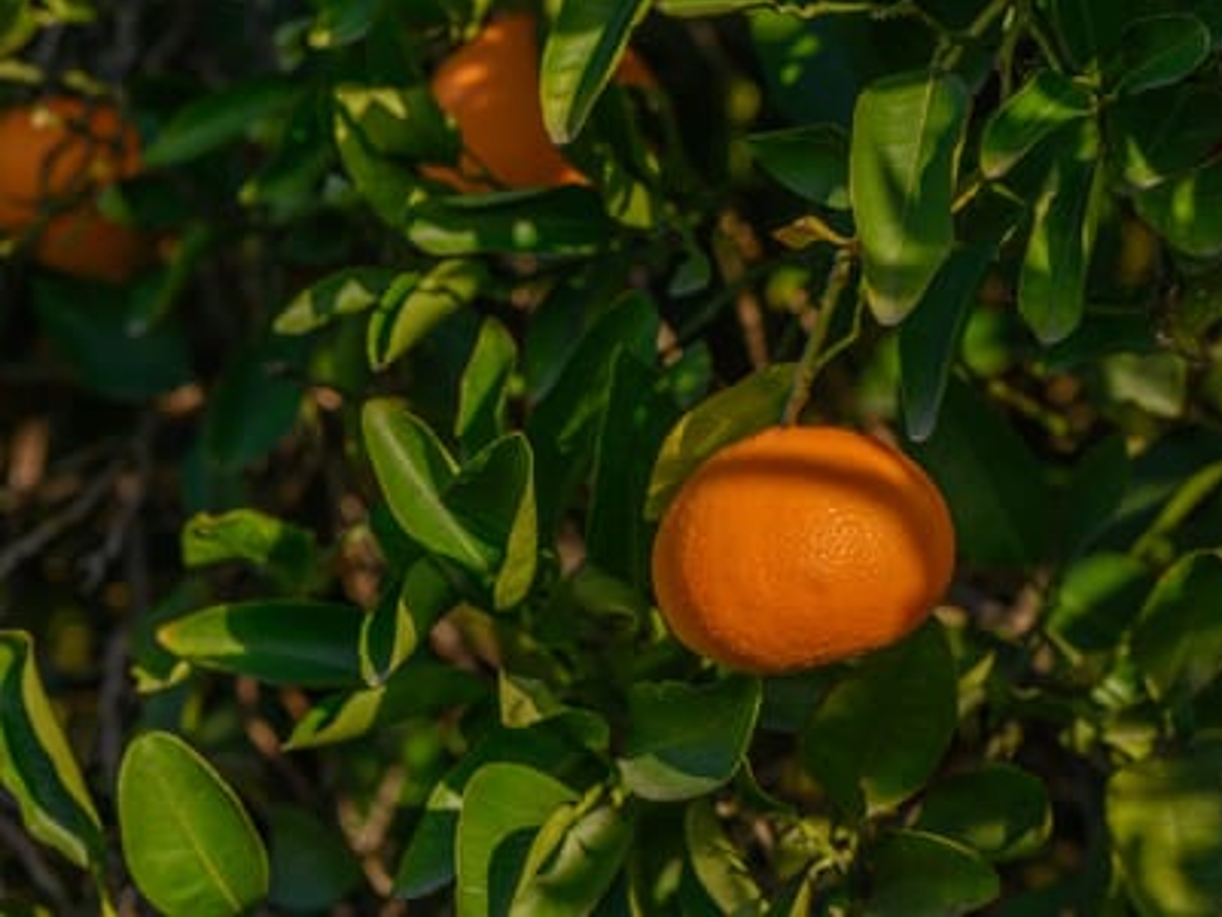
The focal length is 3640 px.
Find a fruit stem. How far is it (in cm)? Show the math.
Pixel: (818, 336)
Endpoints: (787, 424), (848, 245)
Span in the image = √((848 − 787)² + (424 − 245)²) = 189 px
Real span ≈ 4.5 cm
Distance = focal length × real span ÷ span in the image = 3640 × 4.5 ÷ 189 = 86.7 cm
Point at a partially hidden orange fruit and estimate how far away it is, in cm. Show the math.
Pixel: (802, 549)
Endpoints: (653, 580), (949, 519)
Span in the image = √((949 − 653)² + (580 − 519)²) = 302 px
Real span ≈ 7.0 cm
Distance = focal length × real span ÷ span in the image = 3640 × 7.0 ÷ 302 = 84.4 cm
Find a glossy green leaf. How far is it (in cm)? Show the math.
Pixel: (906, 184)
Endpoints: (891, 324), (915, 74)
Span in the image = √((915 − 891)² + (324 − 74)²) = 251 px
Real span ≈ 5.7 cm
Distance = focal length × real span ÷ span in the image = 3640 × 5.7 ÷ 251 = 82.7 cm
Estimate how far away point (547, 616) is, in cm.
90.4
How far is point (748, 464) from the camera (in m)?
0.844
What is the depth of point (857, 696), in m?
0.890
